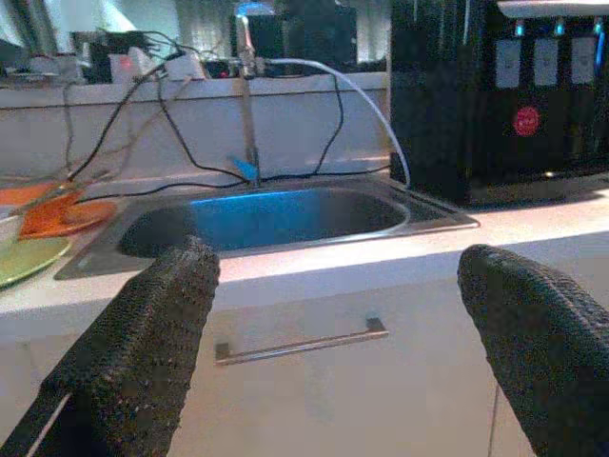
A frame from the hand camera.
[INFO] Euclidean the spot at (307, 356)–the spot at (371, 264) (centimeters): 13.3
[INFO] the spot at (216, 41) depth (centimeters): 92.0
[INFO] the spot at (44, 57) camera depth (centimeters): 80.4
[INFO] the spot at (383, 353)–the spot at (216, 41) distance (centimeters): 81.1
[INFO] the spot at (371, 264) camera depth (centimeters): 41.8
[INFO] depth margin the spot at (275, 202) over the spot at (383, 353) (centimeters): 29.6
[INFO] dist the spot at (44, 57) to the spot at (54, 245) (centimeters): 52.2
